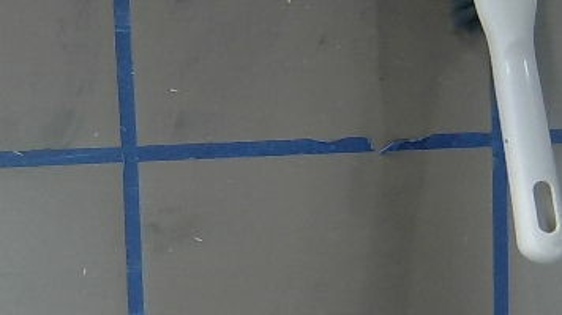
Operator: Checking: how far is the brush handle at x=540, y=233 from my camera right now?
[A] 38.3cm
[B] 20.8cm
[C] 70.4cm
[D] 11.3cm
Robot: A
